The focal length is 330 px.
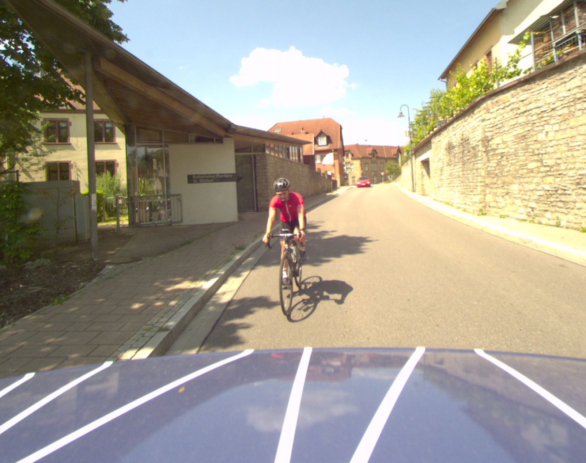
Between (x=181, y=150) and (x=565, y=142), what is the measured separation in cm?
1139

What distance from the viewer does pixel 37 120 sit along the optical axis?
36.4 ft

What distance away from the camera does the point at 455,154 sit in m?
13.7

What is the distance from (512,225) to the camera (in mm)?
9491

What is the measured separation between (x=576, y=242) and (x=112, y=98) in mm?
11537

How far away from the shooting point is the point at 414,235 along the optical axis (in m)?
9.39

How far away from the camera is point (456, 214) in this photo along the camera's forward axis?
41.6ft

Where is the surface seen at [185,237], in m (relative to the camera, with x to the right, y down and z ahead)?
(-3.12, 0.11, 10.00)

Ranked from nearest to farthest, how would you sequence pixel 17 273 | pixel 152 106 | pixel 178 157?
pixel 17 273
pixel 152 106
pixel 178 157

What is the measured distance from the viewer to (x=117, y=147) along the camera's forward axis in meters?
26.6

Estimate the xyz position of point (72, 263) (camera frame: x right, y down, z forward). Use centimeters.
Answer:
(-437, 59, 700)

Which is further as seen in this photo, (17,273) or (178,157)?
(178,157)

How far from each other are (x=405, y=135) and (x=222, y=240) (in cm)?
2094

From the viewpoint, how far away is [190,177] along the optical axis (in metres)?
12.0

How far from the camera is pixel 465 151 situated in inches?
482

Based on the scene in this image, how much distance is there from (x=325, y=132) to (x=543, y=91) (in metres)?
43.1

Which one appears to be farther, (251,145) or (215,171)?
(251,145)

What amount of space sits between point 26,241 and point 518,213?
11.6 meters

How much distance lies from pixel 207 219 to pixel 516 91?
35.1ft

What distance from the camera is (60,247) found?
8955mm

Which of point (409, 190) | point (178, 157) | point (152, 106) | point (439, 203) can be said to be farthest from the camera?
point (409, 190)

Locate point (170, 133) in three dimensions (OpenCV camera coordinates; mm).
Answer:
(-4410, -3534, 11831)

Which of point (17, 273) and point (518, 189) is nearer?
point (17, 273)
